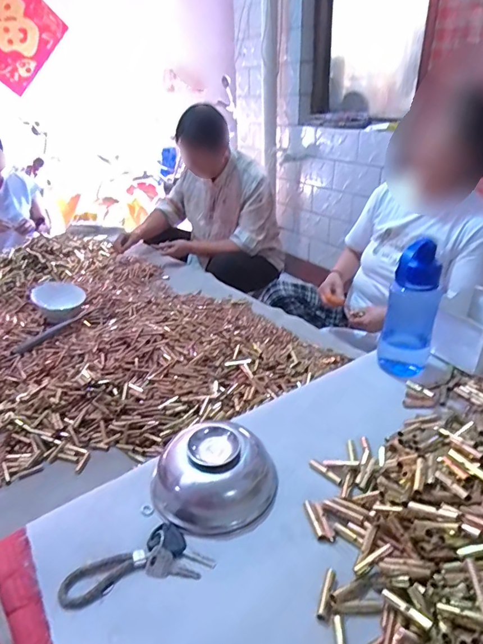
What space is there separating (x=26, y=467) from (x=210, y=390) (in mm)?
370

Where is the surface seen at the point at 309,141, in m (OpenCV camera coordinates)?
(0.346, -0.913, 2.198)

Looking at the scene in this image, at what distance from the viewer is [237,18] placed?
241.2cm

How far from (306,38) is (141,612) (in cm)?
231.4

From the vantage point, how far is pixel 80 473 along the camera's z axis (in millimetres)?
794

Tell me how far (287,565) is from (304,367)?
63.6 centimetres

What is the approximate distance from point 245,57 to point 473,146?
172.8 centimetres

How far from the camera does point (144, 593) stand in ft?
1.29

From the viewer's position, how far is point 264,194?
169.0 centimetres

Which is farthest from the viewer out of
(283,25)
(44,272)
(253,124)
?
(253,124)

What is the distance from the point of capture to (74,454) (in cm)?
81.6

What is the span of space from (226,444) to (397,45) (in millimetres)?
2241

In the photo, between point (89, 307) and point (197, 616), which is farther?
point (89, 307)

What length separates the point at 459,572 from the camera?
14.68 inches

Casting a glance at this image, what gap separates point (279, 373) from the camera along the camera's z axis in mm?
995

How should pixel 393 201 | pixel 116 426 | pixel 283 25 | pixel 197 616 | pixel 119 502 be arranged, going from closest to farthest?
1. pixel 197 616
2. pixel 119 502
3. pixel 116 426
4. pixel 393 201
5. pixel 283 25

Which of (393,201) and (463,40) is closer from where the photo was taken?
(393,201)

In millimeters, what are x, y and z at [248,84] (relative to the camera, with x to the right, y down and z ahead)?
(40, -1340, 2441)

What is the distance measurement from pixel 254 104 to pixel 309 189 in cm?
64.8

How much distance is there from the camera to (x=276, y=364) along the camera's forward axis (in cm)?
102.0

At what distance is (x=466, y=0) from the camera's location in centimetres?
147.1

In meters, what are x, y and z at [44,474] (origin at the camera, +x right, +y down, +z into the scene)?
(-0.360, 0.278, 0.792)

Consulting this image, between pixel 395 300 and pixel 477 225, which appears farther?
pixel 477 225
